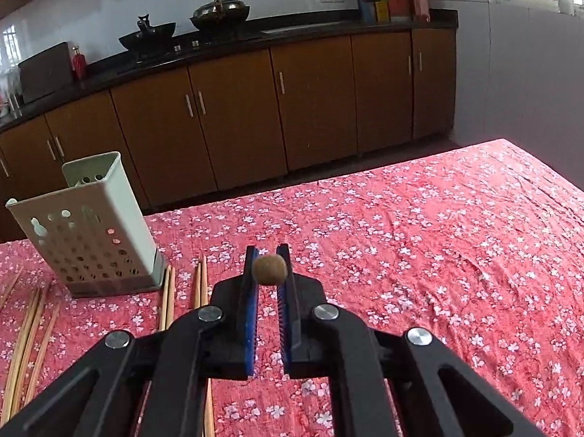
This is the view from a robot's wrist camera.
Prompt: gripper aperture needed for the bamboo chopstick?
Response: 11 millimetres

Prompt: Could you estimate how far the pale perforated holder is from the camera?
Response: 246 millimetres

Prompt: What's nearer the camera in this picture, the bamboo chopstick or the red floral cloth?
Response: The bamboo chopstick

